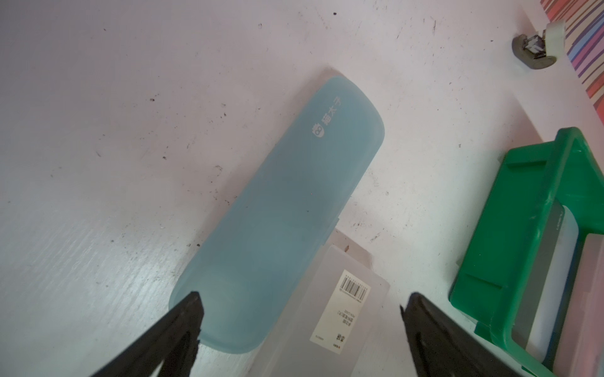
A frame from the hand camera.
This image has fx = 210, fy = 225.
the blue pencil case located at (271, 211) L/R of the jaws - Left.
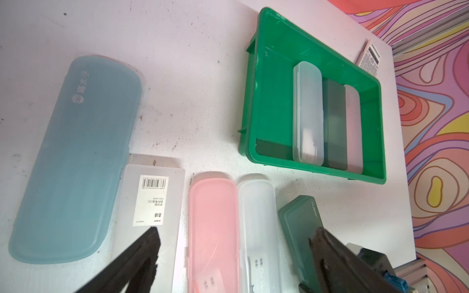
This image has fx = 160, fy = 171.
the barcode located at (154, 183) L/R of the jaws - Left.
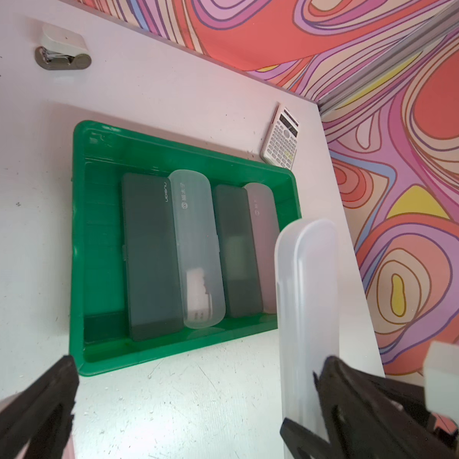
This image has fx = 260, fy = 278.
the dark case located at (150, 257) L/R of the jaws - Left.
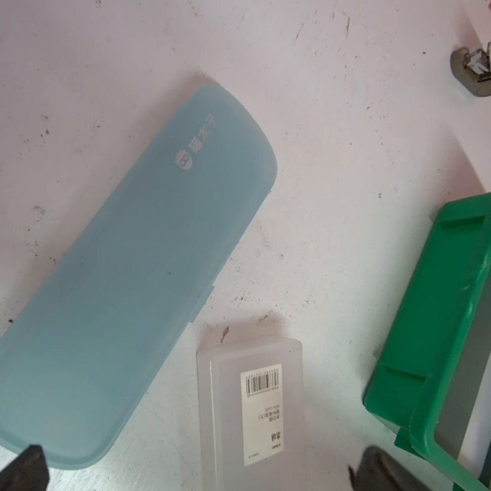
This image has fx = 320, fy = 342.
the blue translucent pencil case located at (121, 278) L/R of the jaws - Left.
